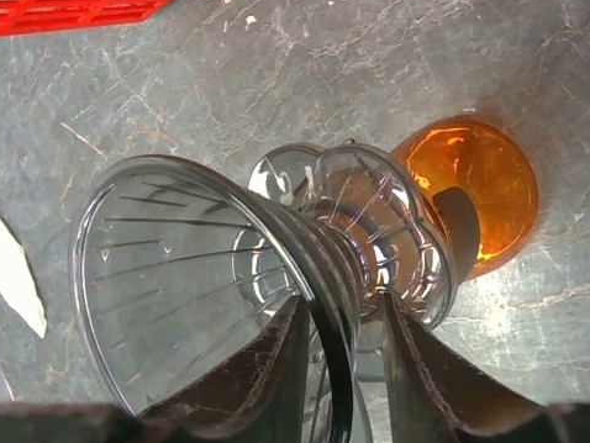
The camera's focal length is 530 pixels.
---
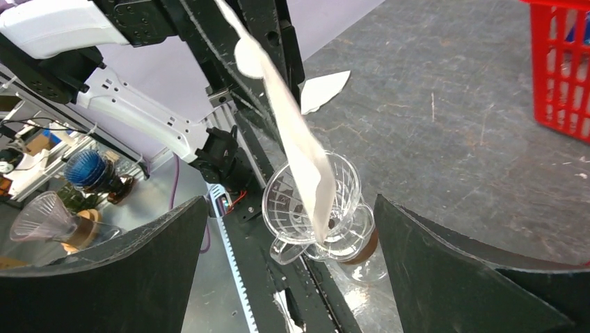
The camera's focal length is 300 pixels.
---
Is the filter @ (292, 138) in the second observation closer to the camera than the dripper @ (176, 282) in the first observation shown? Yep.
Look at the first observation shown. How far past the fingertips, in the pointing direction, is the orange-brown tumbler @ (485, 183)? 4.8 inches.
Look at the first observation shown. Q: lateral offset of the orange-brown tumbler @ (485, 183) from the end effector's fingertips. Right: 2.9 inches.
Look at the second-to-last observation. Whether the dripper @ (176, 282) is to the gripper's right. Nope.
